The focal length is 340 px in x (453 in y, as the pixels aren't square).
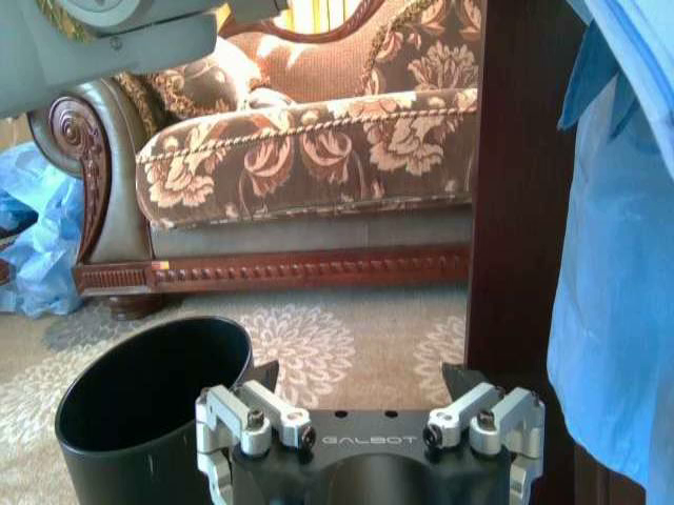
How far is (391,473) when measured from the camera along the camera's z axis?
0.416 feet

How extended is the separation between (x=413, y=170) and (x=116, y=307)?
1010mm

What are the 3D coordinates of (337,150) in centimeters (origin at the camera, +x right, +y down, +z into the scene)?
(-0.5, -20.8, 87.6)

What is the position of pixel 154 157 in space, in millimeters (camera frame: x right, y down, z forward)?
(-500, -207, 921)

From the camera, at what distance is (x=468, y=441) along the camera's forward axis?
0.448ft

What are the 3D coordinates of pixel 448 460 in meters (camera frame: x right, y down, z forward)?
(0.041, 0.057, 0.130)

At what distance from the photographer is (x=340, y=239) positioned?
100.5 cm

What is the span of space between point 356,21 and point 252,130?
1.08 meters

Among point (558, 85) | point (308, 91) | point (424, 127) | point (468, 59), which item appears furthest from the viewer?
point (308, 91)

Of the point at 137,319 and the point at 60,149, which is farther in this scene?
the point at 137,319

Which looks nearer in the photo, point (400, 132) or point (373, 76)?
point (400, 132)

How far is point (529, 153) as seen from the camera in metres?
0.57

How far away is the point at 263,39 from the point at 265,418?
1.83 metres

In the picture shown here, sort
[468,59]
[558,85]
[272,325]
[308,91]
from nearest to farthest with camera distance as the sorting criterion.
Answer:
[558,85], [272,325], [468,59], [308,91]

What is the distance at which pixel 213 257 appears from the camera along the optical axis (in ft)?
3.44

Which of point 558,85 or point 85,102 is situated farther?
point 85,102

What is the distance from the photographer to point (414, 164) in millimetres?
864

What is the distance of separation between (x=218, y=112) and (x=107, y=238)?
0.45 metres

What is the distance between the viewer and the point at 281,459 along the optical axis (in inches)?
4.98

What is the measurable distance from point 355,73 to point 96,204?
3.739ft

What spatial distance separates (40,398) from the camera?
2.771 ft

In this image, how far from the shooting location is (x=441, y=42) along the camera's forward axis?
1381 mm

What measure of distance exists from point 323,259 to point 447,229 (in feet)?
1.18
